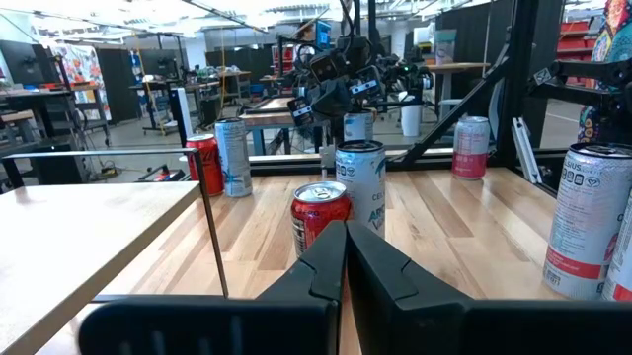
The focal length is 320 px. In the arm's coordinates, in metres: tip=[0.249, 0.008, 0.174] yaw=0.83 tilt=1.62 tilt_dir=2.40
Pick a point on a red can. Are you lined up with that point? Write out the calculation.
Red can: pixel (321, 205)
Where the gripper would land if lowered vertically: below the picture
Error right in the picture ≈ -0.012 m
Error up in the picture ≈ 0.182 m
Picture right, in the arm's axes = (cos(yaw), sin(yaw)) = (cos(0.83), sin(0.83)) = (0.675, 0.738)
Picture up, in the arm's axes = (-sin(yaw), cos(yaw)) = (-0.738, 0.675)
Move = error right · picture right + error up · picture up = -0.012 · (0.675, 0.738) + 0.182 · (-0.738, 0.675) = (-0.142, 0.114) m
New position = tip + move = (0.249, 0.008) + (-0.142, 0.114) = (0.107, 0.122) m
Length of the move = √((-0.142)² + 0.114²) = 0.182 m
Lined up (within 0.02 m)? 0.182 ≥ 0.02, so no
